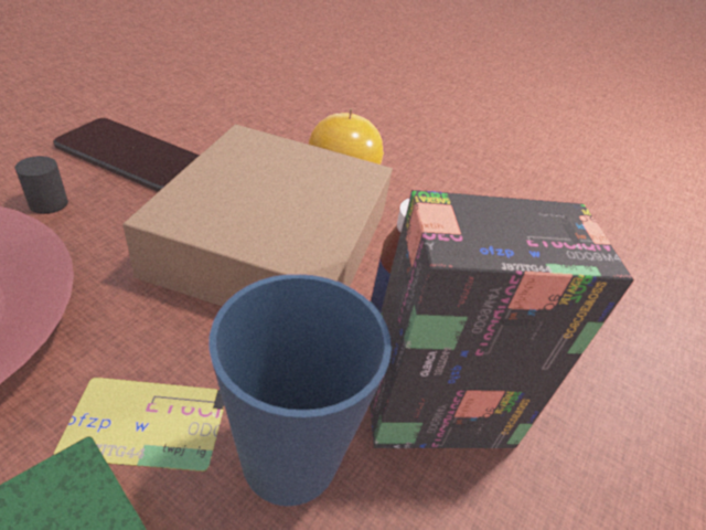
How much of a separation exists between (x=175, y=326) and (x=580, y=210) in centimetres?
27.7

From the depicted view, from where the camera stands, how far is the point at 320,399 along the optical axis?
0.305m

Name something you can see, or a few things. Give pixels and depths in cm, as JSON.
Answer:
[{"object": "cup", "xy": [297, 368], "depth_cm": 29.4}, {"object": "box", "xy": [257, 216], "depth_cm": 38.4}, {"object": "cylinder", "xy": [42, 184], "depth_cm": 41.7}]

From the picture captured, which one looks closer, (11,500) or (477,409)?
(11,500)

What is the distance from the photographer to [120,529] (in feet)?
0.751

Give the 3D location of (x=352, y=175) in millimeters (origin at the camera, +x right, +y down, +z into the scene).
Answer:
(0, -79, 445)

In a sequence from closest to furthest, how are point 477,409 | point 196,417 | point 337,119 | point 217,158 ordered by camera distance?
point 477,409
point 196,417
point 217,158
point 337,119

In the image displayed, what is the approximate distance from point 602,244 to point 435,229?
8.3 centimetres

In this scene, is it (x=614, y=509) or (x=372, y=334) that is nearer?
(x=372, y=334)

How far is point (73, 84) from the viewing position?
2.002ft

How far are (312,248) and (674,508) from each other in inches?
11.29

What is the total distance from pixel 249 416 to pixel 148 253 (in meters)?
0.206

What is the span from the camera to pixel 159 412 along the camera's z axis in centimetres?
31.4

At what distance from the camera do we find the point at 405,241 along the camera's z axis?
26.1cm

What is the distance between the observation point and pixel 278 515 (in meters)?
0.279

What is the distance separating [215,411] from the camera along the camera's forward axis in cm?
32.0

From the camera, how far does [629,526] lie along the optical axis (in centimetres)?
30.0

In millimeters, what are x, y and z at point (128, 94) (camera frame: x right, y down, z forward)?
(-269, -205, 611)
